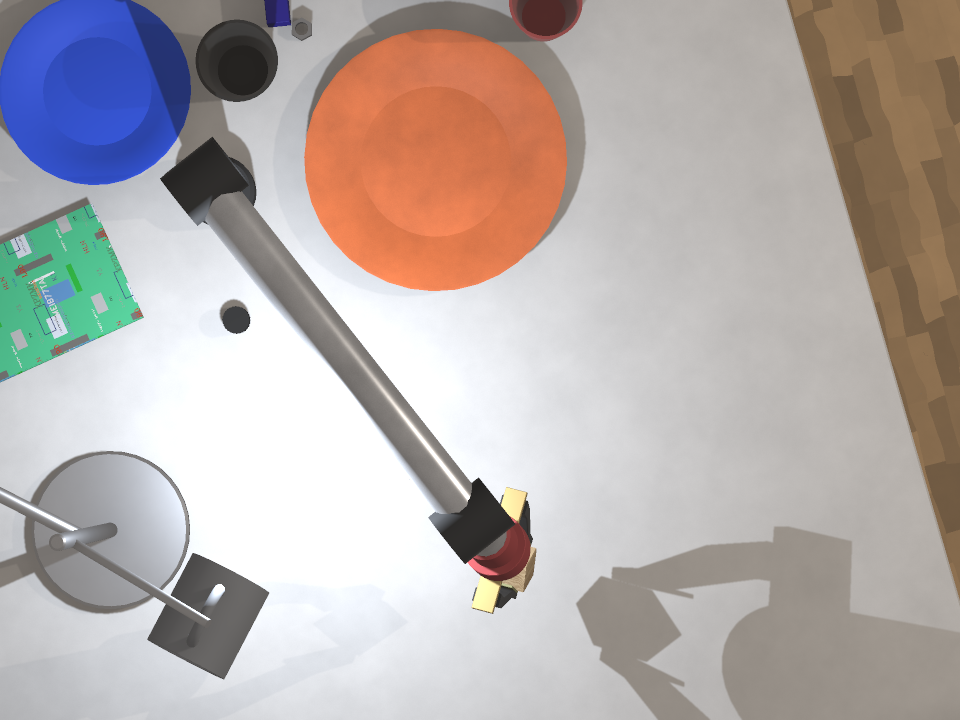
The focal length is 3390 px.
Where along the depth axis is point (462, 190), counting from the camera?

3.32 m from the camera.

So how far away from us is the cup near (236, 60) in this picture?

Looks like 3.33 m.

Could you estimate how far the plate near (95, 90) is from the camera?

About 3.33 m.

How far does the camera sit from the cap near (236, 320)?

I'd estimate 3.31 m.

